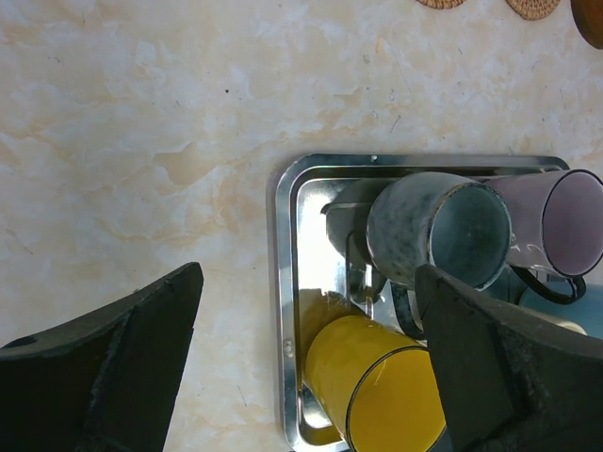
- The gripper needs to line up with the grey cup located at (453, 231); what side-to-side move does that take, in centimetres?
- Right by 12.0 cm
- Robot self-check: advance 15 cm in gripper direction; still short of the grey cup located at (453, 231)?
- No
